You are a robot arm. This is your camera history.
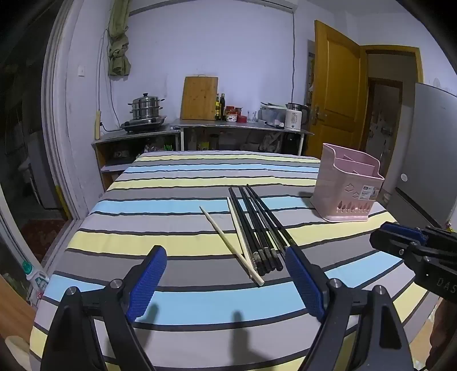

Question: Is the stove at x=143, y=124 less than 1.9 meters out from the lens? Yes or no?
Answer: yes

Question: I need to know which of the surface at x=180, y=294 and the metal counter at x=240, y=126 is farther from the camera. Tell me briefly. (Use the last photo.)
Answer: The metal counter at x=240, y=126, it's more distant.

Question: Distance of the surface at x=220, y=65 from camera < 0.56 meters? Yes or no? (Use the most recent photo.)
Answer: no

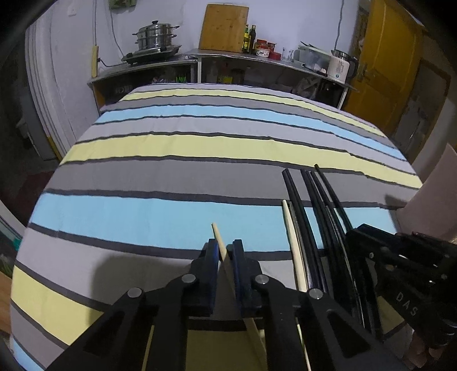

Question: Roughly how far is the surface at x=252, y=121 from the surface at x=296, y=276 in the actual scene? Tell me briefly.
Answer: Best guess: 0.22 meters.

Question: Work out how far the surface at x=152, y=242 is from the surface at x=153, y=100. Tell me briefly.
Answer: approx 0.30 meters

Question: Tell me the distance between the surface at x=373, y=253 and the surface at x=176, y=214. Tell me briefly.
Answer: About 0.16 meters, straight-line.

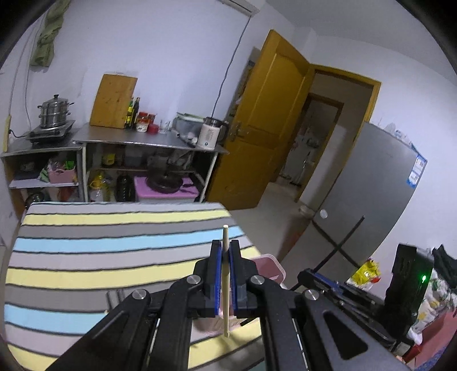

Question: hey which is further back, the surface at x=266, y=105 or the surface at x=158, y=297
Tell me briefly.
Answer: The surface at x=266, y=105, it's more distant.

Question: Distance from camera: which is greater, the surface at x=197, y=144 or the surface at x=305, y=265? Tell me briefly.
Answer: The farther one is the surface at x=197, y=144.

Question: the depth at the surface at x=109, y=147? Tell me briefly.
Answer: It's roughly 1.16 meters from the lens.

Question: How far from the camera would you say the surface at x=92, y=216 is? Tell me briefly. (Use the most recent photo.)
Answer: It's 0.42 meters away.

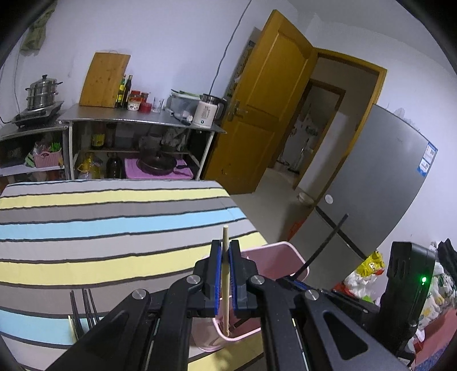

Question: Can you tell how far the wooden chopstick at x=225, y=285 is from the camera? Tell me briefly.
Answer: I'd estimate 0.11 meters.

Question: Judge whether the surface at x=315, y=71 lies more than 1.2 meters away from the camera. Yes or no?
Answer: yes

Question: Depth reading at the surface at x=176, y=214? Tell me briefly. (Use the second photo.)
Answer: I'd estimate 0.14 meters.

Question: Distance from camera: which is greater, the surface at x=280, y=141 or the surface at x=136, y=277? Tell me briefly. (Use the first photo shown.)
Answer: The surface at x=280, y=141, I'd say.

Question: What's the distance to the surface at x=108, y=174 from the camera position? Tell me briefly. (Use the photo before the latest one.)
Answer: Maybe 1.32 meters.

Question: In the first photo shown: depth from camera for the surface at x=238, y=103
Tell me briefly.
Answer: That's 1.56 meters.

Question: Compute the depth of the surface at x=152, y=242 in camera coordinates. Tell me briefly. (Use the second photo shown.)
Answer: It's about 0.13 meters away.

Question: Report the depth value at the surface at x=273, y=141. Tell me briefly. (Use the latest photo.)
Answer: That's 1.83 meters.

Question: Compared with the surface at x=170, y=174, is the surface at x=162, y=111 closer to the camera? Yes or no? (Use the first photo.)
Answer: no

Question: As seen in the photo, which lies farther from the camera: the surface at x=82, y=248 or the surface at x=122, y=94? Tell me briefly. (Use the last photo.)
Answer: The surface at x=122, y=94 is the more distant one.

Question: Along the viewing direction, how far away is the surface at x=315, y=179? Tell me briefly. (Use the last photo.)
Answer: It's about 2.70 meters away.

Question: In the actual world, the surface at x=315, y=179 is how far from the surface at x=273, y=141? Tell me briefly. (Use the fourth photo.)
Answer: Just about 1.36 meters.

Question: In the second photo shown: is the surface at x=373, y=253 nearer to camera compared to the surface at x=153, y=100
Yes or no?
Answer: yes

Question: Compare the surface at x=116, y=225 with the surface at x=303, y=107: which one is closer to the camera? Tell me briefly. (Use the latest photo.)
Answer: The surface at x=116, y=225 is in front.

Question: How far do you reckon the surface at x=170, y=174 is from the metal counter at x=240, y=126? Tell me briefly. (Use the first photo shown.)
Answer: Just about 0.97 meters.

